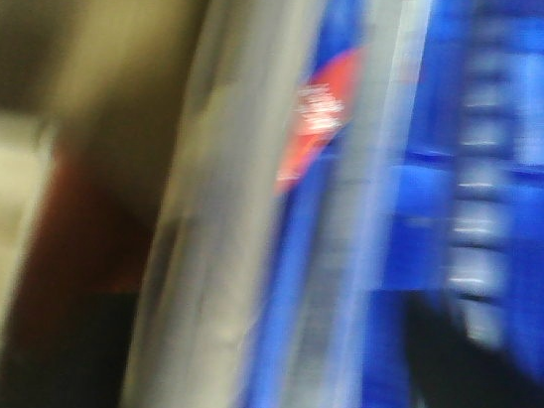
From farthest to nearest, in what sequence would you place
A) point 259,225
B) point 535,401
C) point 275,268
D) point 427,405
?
point 275,268 > point 259,225 > point 427,405 > point 535,401

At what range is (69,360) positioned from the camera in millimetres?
90

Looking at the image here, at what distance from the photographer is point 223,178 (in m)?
0.124

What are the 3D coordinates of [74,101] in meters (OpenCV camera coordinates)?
(-0.126, -0.066, 0.314)

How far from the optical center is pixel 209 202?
0.121 metres

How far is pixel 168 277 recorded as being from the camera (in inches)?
4.25

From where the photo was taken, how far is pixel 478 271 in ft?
1.062

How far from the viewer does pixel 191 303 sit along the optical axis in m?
0.107

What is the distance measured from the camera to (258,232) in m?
0.129

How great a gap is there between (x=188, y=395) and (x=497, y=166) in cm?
32.8

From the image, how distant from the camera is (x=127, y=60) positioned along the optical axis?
32.3 centimetres

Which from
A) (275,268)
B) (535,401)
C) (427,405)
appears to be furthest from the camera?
(275,268)

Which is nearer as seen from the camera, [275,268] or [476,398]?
[476,398]

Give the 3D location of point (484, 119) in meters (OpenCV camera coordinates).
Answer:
(0.168, -0.067, 0.391)

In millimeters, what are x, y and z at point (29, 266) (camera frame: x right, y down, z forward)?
(-88, 23, 178)

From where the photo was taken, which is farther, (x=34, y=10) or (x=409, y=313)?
(x=34, y=10)

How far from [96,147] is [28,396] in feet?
0.813

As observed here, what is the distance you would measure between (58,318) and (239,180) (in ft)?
0.381

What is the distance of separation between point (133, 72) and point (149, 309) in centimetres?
25.1

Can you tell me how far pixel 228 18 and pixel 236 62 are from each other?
0.017 metres

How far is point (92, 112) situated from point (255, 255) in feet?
0.751

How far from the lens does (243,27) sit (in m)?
0.142

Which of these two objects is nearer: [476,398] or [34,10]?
[476,398]
